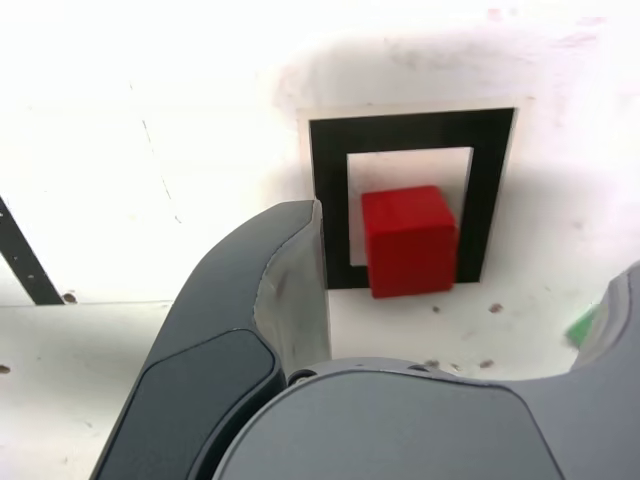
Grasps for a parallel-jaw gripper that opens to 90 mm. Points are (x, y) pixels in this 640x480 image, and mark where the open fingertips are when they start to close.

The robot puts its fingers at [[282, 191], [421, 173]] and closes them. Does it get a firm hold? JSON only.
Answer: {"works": false, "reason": "slips"}

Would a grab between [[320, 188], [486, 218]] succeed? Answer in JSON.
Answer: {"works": true}

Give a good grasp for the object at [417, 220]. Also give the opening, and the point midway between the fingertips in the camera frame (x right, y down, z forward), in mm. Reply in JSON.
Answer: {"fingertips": [[342, 238], [461, 222]], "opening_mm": 63, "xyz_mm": [45, -5, 208]}

